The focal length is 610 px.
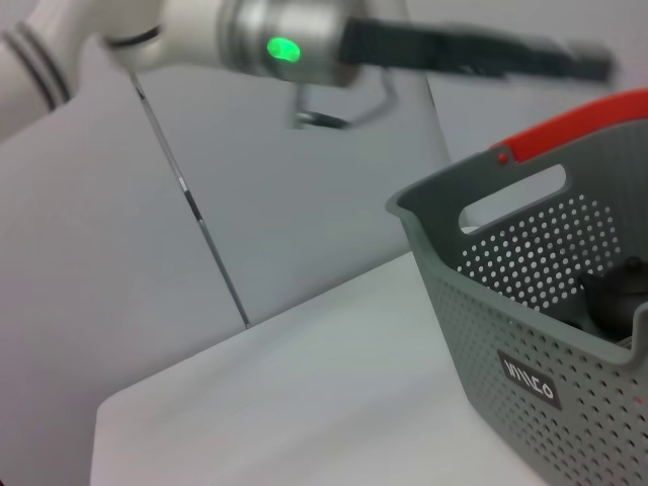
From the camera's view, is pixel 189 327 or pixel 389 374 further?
pixel 189 327

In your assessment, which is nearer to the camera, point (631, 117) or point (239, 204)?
point (631, 117)

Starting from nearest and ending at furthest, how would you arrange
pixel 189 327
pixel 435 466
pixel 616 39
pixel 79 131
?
pixel 435 466 → pixel 616 39 → pixel 79 131 → pixel 189 327

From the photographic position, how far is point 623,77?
0.569 m

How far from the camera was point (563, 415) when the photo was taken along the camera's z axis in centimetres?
34.9

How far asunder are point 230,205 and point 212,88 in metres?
0.152

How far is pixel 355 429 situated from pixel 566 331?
29.6 centimetres

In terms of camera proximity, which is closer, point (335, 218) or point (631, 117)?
point (631, 117)

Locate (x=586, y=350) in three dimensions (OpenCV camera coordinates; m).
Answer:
(0.119, 0.049, 0.288)

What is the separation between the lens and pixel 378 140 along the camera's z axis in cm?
86.3

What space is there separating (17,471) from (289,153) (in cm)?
57.5

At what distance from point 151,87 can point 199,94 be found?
0.192 feet

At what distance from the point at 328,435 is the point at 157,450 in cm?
20.4

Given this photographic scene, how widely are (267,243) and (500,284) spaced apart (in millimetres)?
383

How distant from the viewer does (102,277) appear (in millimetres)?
804

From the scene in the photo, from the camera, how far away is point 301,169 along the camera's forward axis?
84.1cm

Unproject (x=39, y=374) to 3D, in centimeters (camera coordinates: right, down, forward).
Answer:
(-38.4, 17.0, 81.7)

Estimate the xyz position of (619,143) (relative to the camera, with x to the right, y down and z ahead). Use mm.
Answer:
(256, -91, 551)

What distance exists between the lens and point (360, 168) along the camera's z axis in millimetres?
866

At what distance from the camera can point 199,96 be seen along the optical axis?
77.9cm

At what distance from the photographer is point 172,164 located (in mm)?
790

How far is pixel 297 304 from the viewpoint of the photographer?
2.912ft

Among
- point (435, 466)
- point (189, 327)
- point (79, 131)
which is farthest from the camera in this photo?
point (189, 327)
